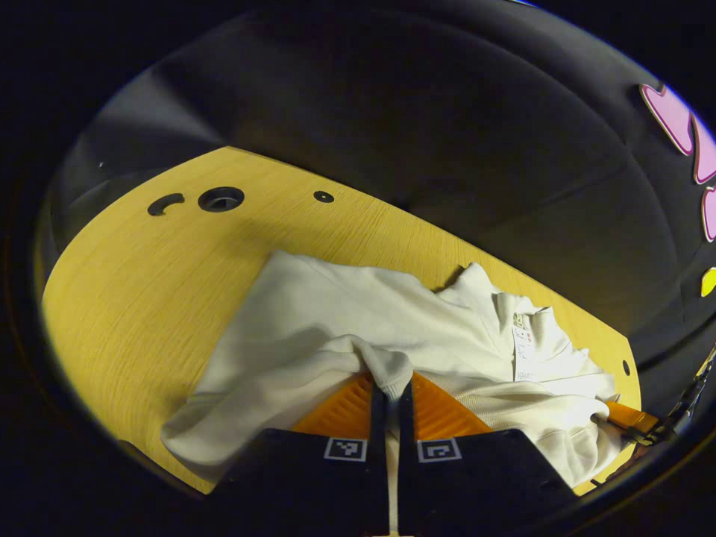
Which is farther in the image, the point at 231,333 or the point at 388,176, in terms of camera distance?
the point at 388,176

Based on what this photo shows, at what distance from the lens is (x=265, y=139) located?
0.948ft

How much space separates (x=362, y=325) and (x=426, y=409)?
88 mm

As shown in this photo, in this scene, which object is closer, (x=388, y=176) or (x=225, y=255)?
(x=225, y=255)

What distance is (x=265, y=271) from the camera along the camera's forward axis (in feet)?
0.60

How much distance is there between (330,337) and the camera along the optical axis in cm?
15.4

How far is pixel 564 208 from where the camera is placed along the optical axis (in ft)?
0.62

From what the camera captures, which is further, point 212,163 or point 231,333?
point 212,163

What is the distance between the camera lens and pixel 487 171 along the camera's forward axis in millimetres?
210

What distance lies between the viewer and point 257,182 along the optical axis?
281mm

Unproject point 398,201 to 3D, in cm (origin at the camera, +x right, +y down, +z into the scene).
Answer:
(5.3, -10.5, 30.9)

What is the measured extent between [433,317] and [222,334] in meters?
0.16

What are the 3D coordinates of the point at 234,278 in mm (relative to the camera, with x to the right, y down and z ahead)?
(-100, 8, 175)

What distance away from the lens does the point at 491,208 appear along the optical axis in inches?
9.77

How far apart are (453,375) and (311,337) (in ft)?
0.36

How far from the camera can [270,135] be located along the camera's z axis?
10.96 inches

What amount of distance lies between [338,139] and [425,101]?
118mm
